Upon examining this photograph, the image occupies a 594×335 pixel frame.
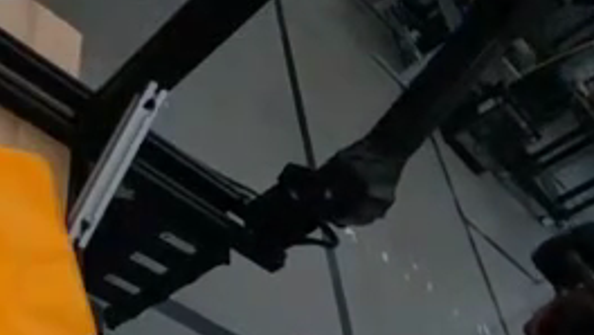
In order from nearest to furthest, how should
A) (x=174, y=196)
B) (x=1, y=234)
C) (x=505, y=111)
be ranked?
(x=1, y=234)
(x=174, y=196)
(x=505, y=111)

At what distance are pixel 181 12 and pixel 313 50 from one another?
153.47 inches

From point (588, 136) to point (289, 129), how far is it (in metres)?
3.00

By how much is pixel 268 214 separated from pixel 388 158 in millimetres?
138

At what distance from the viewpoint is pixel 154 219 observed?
73.0 cm

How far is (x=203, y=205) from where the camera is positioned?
75.5 centimetres

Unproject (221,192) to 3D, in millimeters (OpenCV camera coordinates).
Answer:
(-83, 27, 795)

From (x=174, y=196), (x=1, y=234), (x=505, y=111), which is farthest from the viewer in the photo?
(x=505, y=111)

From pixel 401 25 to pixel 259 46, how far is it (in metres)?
2.18

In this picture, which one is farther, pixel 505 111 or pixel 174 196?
pixel 505 111

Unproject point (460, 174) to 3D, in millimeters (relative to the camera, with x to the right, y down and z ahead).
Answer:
(1105, 64, 5472)

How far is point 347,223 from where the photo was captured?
30.89 inches

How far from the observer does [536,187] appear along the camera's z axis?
5.92 metres

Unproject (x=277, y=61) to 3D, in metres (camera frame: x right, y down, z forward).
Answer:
(-0.116, -0.538, 3.891)

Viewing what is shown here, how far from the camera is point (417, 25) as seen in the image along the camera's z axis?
569.9 cm

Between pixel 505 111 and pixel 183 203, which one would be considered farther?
pixel 505 111

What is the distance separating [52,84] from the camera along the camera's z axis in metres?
0.66

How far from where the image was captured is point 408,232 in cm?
405.4

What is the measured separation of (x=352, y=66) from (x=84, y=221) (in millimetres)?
4365

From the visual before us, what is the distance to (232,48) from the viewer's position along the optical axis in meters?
3.52

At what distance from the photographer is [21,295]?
1.638 ft

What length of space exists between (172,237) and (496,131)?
17.378 ft
